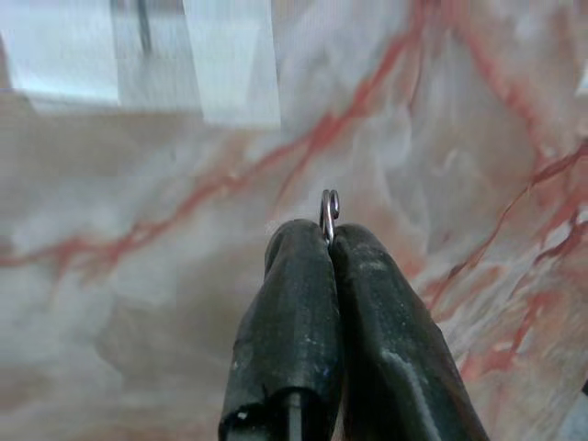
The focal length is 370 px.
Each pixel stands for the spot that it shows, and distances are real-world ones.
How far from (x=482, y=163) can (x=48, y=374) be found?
0.888ft

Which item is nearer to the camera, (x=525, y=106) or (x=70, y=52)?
(x=70, y=52)

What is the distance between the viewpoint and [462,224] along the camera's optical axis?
9.75 inches

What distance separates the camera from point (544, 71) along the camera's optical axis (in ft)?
0.713

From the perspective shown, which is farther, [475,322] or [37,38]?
[475,322]

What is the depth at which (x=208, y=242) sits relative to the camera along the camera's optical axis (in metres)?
0.182

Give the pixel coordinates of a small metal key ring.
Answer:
(330, 214)

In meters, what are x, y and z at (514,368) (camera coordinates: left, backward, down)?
(-0.227, -0.370, 0.155)

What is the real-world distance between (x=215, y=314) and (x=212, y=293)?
0.014m

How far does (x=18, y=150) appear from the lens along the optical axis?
0.450 feet

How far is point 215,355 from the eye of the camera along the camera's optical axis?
214 mm

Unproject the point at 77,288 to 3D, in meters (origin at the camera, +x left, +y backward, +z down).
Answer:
(0.098, -0.168, 0.033)

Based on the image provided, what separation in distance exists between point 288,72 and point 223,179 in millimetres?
56

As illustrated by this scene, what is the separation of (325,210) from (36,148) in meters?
0.115

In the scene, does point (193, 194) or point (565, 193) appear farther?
point (565, 193)

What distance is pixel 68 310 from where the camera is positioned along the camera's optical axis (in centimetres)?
17.1

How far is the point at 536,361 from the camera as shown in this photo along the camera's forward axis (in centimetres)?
38.2

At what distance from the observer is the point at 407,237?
234 mm
